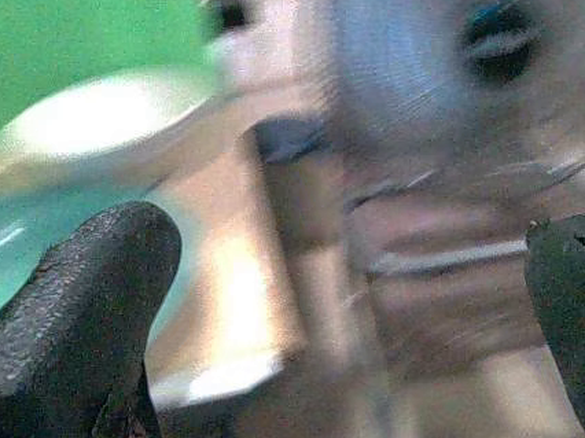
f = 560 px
[request] I need to know which of the spot at (81, 343) and the spot at (448, 41) is farther from the camera.
[reply] the spot at (448, 41)
[request] Is the spot at (538, 413) less than 190 centimeters away from where the picture was taken?
[reply] yes
[request] whats closer to the camera the spot at (394, 47) or the spot at (508, 154)
[reply] the spot at (394, 47)
[request] Report the point-to-point distance between the spot at (508, 154) and the spot at (448, 41). Roughly is fine.
[reply] approx. 26 centimeters
